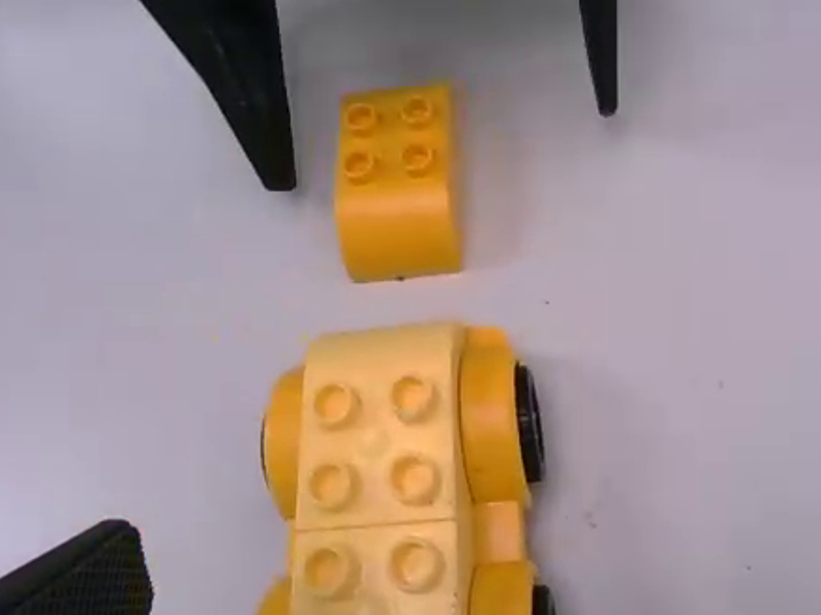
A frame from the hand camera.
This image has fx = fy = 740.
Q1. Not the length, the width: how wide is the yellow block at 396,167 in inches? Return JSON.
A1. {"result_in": 1.3}

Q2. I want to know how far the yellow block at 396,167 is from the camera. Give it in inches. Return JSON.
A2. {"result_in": 7.8}

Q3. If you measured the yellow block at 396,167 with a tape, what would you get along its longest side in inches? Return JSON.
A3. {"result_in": 2.2}

